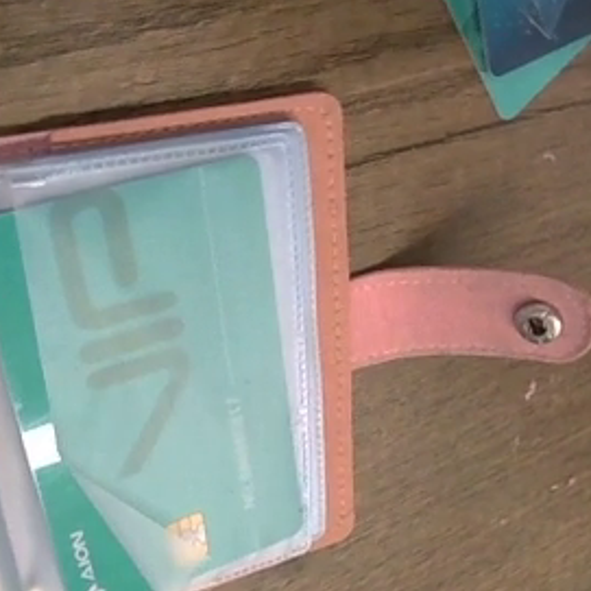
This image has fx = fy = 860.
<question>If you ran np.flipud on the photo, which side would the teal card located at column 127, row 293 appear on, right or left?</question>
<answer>left</answer>
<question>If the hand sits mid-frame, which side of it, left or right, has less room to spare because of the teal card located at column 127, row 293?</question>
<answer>left</answer>
